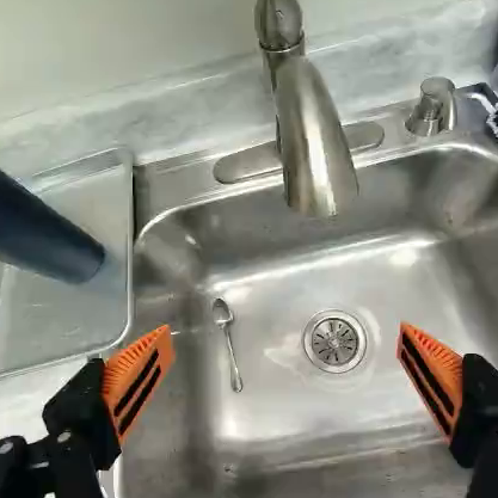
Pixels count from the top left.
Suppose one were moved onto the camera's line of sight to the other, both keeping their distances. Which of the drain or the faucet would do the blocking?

the faucet

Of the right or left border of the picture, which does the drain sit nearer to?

right

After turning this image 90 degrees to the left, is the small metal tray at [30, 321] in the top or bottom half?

bottom

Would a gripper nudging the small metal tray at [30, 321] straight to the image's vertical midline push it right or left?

right

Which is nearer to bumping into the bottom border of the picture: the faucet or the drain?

the drain

